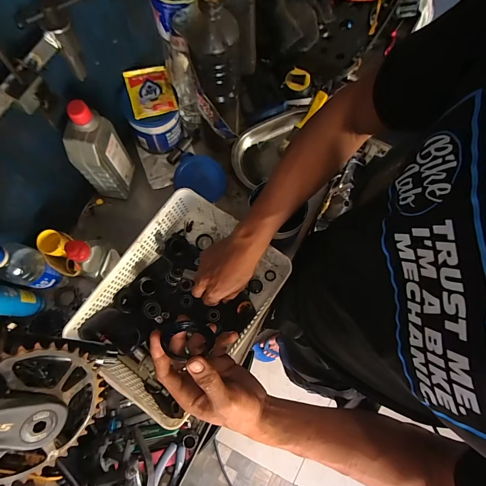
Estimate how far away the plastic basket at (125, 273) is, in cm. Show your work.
Edge pixels: (237, 220), (105, 380)
Actual size ≈ 37.2 cm
Size in the image = √((237 − 105)² + (380 − 220)²) = 207 px
Focal length ≈ 290 px
Depth = focal length × actual size / size in the image = 290 × 37.2 / 207 = 52.1 cm
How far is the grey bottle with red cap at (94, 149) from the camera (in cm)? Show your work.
Edge pixels: (66, 111), (132, 181)
Actual size ≈ 16.6 cm
Size in the image = √((132 − 66)² + (181 − 111)²) = 96 px
Depth = focal length × actual size / size in the image = 290 × 16.6 / 96 = 50.1 cm
